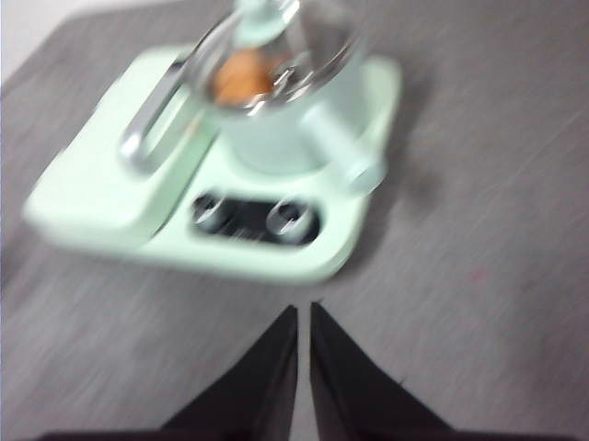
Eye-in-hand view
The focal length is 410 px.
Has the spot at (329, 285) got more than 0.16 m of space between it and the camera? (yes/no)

yes

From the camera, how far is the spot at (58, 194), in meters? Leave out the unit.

0.424

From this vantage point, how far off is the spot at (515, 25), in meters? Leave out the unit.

0.500

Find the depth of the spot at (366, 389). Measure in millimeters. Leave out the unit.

77

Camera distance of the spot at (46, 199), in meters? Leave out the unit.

0.424

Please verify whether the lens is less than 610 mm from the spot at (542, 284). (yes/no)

yes

